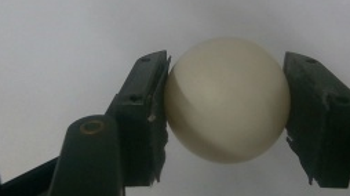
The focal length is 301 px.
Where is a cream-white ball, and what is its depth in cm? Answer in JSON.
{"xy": [228, 101], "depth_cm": 7.7}
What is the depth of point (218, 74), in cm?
7.6
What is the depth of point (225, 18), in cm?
19.3
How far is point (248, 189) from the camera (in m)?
0.171
